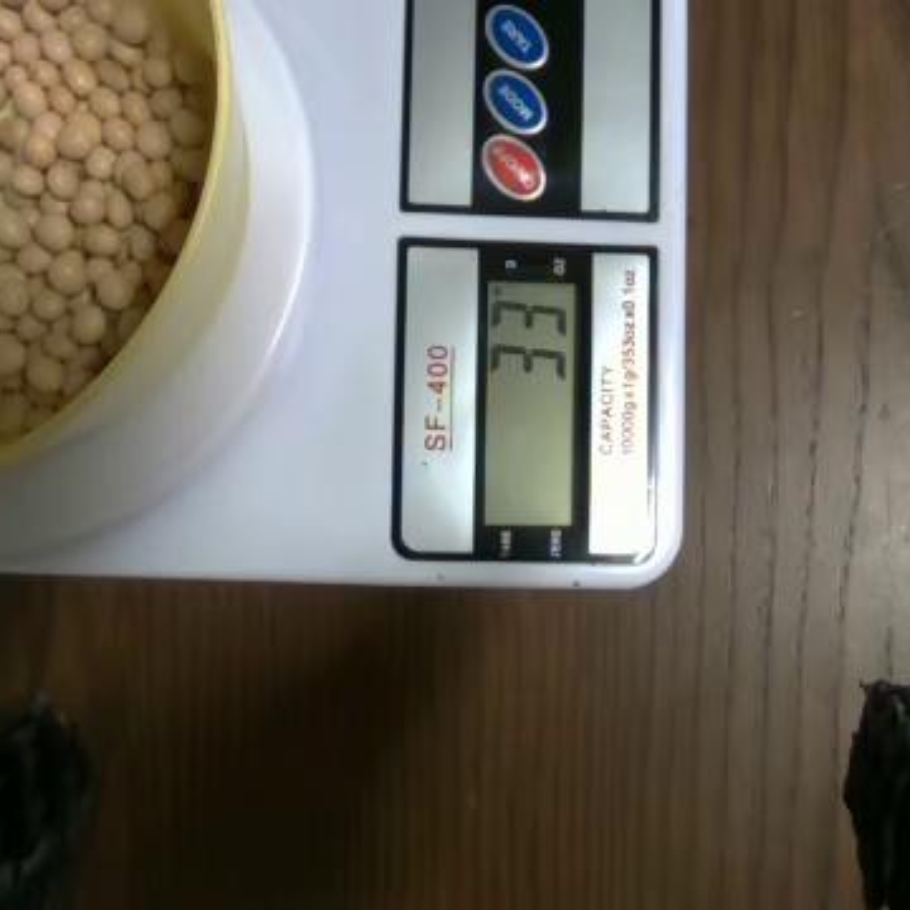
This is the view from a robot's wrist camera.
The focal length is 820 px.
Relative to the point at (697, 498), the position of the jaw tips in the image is lower.
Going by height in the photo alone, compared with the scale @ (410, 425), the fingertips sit lower.
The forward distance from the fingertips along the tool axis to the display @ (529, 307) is 10.2 cm.
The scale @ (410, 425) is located 8.9 cm from the end effector's fingertips.
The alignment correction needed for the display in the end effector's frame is 1.3 cm to the right and 2.3 cm up.
